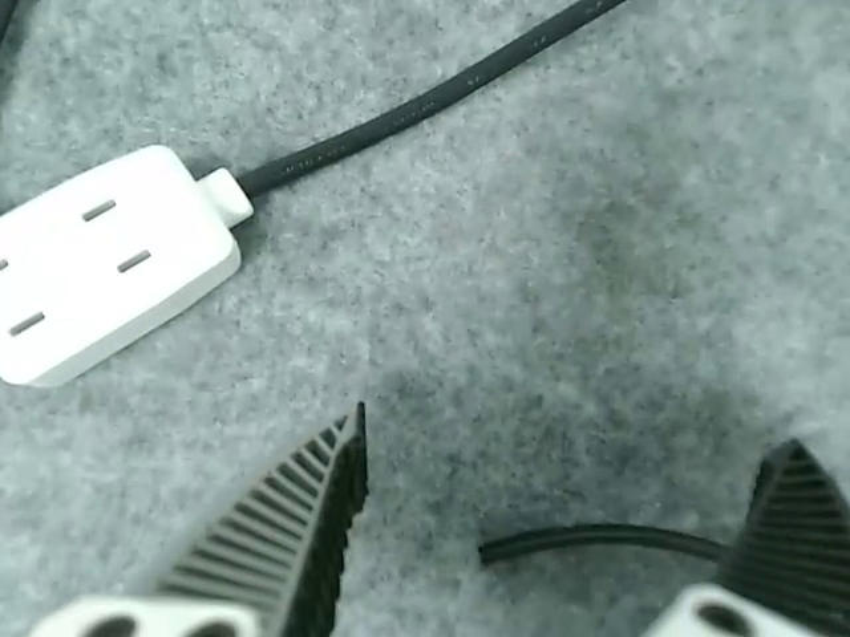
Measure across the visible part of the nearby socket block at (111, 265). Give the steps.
Physical size ≈ 3.3 cm
Edge pixels: (65, 182), (148, 331)
Apparent size = √((148 − 65)² + (331 − 182)²) = 171 px
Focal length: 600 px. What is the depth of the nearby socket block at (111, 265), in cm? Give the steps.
Distance = focal length × physical size ÷ apparent size = 600 × 3.3 ÷ 171 = 11.6 cm
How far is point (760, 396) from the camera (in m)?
0.149
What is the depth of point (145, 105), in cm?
13.8
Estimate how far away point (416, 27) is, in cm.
14.5
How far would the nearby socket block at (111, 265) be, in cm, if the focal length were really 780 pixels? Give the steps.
Distance = focal length × physical size ÷ apparent size = 780 × 3.3 ÷ 171 = 15.1 cm
